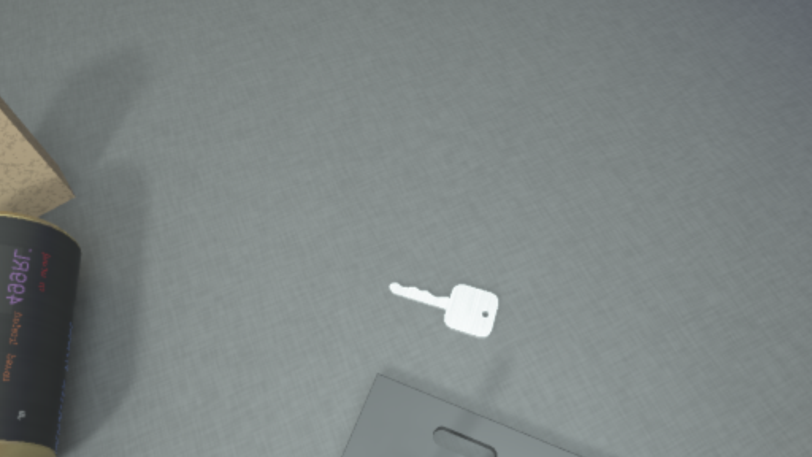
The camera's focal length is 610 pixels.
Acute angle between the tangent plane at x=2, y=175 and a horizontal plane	90°
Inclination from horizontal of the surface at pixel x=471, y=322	1°
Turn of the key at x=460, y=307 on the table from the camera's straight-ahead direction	71°
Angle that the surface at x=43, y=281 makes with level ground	65°
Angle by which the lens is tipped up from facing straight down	29°
